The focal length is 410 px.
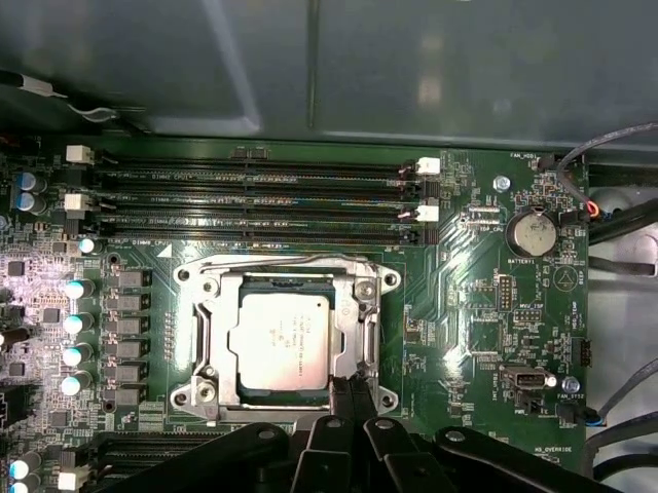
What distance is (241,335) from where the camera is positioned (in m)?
0.18

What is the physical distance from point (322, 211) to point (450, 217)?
2.38 inches

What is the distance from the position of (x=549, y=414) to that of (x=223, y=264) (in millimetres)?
168

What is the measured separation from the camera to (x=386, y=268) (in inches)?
7.37

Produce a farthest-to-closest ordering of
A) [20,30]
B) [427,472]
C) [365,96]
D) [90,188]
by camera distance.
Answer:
1. [90,188]
2. [365,96]
3. [20,30]
4. [427,472]

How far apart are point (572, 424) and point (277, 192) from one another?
0.18m

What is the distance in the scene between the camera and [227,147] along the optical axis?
18.6 centimetres

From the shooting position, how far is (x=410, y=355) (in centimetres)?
18.8

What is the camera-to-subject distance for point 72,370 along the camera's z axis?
18.1 centimetres

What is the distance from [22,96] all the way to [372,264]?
0.15m

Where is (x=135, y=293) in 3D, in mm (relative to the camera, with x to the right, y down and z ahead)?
(-86, 17, 181)

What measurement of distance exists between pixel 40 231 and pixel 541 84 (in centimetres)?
20.9

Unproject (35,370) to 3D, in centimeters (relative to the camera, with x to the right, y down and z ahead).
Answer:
(-13.1, 5.2, 18.0)

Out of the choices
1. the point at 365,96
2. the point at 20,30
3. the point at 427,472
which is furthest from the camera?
the point at 365,96

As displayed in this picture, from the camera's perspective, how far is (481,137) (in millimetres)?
182

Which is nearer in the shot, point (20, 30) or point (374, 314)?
point (20, 30)

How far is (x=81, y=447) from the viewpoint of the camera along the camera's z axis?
16.7cm

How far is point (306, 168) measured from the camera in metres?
0.19

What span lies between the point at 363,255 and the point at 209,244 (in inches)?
2.77

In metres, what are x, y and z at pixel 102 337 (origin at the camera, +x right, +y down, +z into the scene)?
(-0.101, 0.037, 0.182)

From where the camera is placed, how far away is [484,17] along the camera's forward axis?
94 millimetres

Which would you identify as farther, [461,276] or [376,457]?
[461,276]
